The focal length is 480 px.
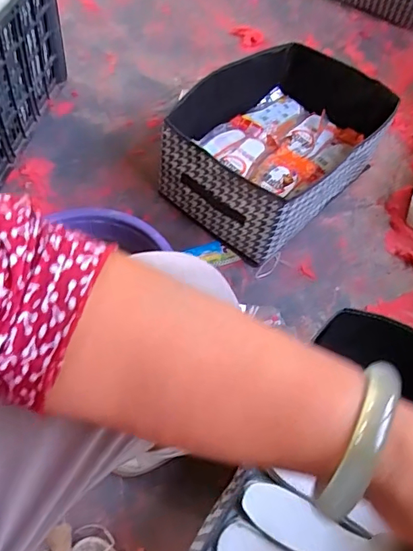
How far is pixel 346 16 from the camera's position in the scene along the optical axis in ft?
4.862

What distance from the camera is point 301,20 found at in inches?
56.84

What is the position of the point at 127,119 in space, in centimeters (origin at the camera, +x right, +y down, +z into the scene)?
(-18.5, -36.5, 112.7)

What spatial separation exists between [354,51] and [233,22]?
366 millimetres

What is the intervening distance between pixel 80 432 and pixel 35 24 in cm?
96.6

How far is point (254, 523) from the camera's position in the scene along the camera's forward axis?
0.687 m

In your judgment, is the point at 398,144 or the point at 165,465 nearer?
the point at 165,465

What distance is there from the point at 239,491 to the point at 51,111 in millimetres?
929

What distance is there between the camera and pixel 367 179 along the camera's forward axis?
1101 mm

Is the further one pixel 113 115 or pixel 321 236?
pixel 113 115

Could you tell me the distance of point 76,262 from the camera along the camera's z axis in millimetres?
240

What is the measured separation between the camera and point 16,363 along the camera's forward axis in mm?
233

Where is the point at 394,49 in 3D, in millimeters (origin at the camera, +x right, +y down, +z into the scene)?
(560, -674, 1427)

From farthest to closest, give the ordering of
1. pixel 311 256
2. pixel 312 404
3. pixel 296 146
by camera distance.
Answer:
1. pixel 296 146
2. pixel 311 256
3. pixel 312 404

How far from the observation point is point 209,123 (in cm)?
100.6

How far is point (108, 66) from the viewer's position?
4.013 ft

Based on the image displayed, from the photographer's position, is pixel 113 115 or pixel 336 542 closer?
pixel 336 542

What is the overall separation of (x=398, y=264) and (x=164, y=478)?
62.4 centimetres

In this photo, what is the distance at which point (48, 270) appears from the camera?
0.235 m

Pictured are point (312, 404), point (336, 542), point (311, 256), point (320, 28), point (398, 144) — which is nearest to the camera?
point (312, 404)

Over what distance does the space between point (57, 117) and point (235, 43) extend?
54.9 centimetres

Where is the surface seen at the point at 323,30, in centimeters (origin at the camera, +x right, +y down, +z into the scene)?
(34.9, -73.1, 143.1)

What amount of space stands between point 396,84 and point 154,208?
797 mm
